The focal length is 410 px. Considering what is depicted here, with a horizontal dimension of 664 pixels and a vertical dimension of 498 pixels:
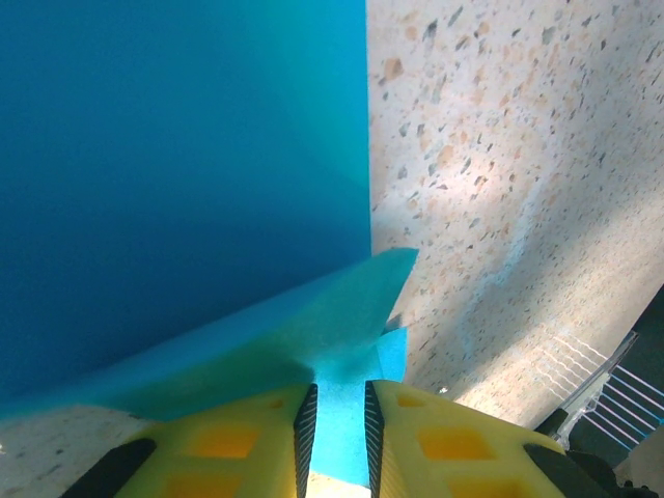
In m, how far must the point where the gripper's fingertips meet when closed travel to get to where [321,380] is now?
0.005

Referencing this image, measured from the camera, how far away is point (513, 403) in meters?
0.259

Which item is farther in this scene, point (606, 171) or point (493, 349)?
point (493, 349)

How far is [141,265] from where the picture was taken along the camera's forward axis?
53 mm

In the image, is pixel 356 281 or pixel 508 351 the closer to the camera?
pixel 356 281

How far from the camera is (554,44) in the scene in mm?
84

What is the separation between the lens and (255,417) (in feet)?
0.229

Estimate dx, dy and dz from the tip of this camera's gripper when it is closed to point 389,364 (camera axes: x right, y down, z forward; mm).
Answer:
(15, -2, 18)

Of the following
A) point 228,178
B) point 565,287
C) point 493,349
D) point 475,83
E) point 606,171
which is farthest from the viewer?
point 565,287

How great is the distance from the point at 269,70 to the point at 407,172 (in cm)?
3.5

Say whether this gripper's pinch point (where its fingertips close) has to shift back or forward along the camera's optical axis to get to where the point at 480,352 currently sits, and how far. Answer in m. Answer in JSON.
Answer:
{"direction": "forward", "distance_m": 0.067}

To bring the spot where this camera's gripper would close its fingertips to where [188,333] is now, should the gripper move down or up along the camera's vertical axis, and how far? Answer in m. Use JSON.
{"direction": "up", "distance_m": 0.021}

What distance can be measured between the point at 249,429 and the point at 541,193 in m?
0.103

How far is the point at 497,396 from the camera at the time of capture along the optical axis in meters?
0.221

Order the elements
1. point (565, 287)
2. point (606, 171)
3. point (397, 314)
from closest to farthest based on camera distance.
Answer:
1. point (397, 314)
2. point (606, 171)
3. point (565, 287)

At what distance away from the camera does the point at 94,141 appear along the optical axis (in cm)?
4.3

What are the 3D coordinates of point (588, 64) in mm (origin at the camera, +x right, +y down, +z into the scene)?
(63, -45, 98)

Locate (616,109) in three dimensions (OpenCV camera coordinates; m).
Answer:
(0.087, -0.042, 0.122)

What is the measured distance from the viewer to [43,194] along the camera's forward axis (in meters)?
0.042

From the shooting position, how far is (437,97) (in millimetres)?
71

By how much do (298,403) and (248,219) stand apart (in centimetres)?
3.8

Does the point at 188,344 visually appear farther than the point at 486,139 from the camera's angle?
No

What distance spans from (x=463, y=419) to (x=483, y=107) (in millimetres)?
59

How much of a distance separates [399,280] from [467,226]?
0.93 inches

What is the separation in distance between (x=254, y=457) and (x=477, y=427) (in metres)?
0.037

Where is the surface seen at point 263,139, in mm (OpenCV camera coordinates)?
(-9, -15, 55)

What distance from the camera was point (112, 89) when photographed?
41mm
